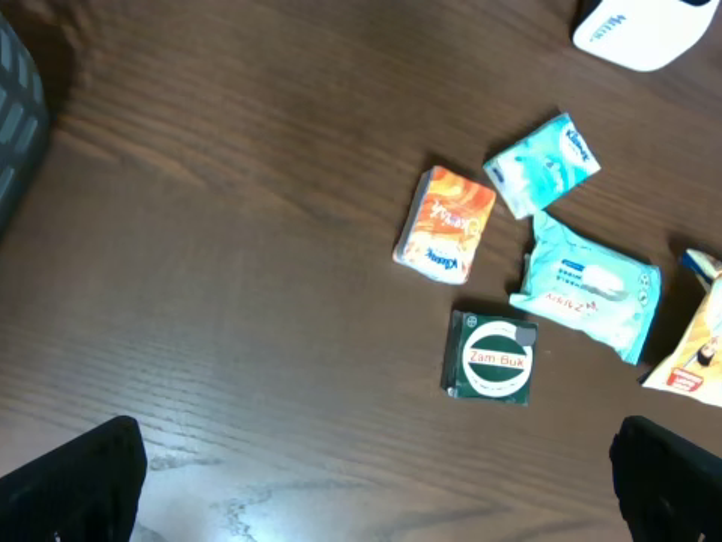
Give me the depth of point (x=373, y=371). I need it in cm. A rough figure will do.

36 centimetres.

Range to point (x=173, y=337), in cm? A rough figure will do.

34 centimetres.

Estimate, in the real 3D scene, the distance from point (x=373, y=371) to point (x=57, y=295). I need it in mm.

221 millimetres.

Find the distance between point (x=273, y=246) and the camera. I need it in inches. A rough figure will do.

14 inches.

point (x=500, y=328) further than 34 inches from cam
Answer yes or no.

No.

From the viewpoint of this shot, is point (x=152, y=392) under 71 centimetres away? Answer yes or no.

Yes.

